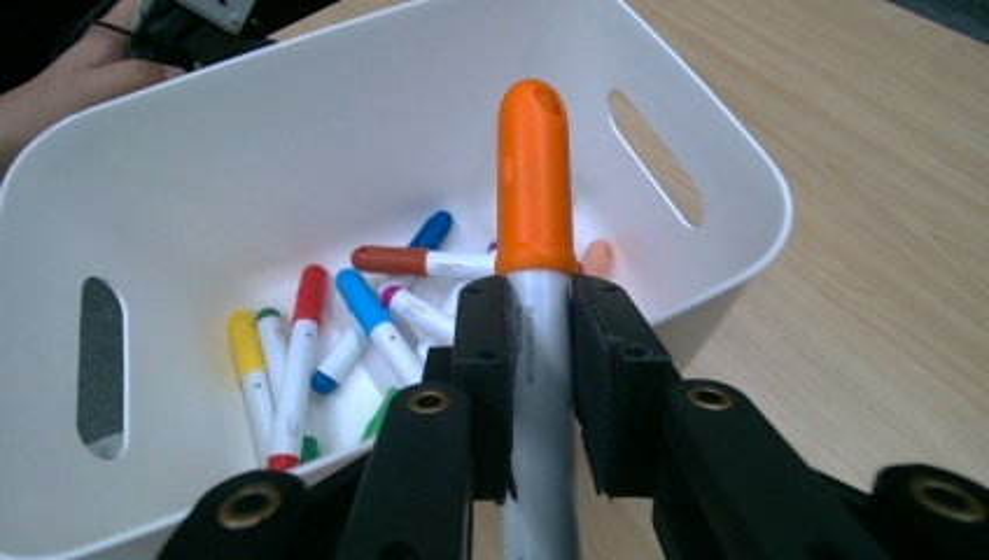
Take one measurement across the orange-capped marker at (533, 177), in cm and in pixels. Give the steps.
True span ≈ 1.7 cm
Edge pixels: (497, 177), (570, 177)
Apparent span = 570 − 497 = 73 px
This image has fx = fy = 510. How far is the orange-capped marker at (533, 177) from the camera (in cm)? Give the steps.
Distance from the camera = focal length × true span ÷ apparent span = 510 × 1.7 ÷ 73 = 11.9 cm
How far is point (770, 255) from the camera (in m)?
0.14
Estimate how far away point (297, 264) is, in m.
0.32
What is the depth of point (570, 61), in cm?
25.7
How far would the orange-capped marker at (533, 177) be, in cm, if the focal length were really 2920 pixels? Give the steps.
Distance from the camera = focal length × true span ÷ apparent span = 2920 × 1.7 ÷ 73 = 68.0 cm
